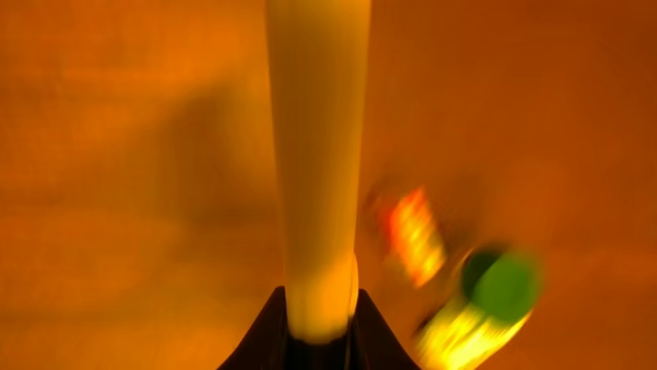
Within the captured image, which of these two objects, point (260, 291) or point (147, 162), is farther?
point (260, 291)

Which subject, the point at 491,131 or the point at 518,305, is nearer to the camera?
the point at 518,305

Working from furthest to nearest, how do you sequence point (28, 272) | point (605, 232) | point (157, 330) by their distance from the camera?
point (605, 232), point (157, 330), point (28, 272)

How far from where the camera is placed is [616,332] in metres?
0.451

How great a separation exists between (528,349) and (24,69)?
1.829 ft

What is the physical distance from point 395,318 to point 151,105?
0.962 ft

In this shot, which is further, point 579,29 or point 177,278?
point 579,29

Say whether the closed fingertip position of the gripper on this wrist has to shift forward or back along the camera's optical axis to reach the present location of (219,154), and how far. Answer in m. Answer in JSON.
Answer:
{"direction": "forward", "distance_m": 0.166}

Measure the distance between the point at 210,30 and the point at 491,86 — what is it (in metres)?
0.264

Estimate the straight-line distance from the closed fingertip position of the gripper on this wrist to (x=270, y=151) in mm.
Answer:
193

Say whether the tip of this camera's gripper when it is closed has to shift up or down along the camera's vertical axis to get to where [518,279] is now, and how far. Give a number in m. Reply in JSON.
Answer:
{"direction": "down", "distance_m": 0.042}

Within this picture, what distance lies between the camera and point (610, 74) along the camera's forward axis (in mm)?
376

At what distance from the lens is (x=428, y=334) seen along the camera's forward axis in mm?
341

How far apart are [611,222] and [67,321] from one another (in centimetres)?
58.0

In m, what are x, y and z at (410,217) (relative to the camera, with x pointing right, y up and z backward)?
(0.067, -0.026, -0.262)

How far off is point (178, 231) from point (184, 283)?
4.3 centimetres

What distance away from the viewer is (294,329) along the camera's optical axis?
0.072 m

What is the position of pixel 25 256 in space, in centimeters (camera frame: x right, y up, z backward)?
(-21.1, -5.1, -23.2)

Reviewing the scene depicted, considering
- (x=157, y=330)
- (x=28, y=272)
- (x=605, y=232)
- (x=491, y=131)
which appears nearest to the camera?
(x=28, y=272)

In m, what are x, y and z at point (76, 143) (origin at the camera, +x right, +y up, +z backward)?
(-0.174, 0.028, -0.230)

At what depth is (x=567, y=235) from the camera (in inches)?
15.52

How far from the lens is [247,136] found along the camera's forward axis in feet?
0.869

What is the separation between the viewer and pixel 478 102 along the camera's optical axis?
32.8 cm

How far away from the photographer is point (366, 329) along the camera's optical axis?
0.223 feet

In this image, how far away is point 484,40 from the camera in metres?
0.319

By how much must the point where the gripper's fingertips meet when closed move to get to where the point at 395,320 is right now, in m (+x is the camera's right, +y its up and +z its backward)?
(0.072, -0.104, -0.243)
